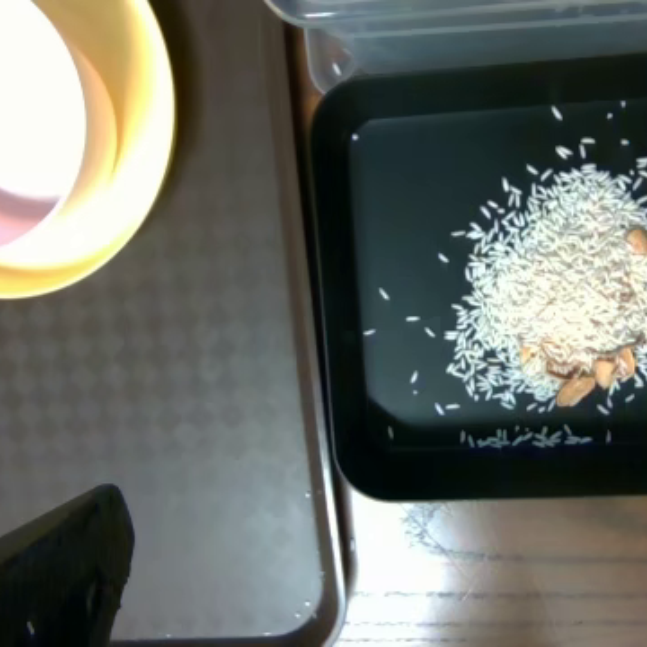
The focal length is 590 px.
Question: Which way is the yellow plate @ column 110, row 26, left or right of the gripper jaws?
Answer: left

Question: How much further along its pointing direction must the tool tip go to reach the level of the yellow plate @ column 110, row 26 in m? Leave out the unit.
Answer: 0.237

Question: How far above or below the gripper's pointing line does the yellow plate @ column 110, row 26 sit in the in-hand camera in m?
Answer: 0.084 up

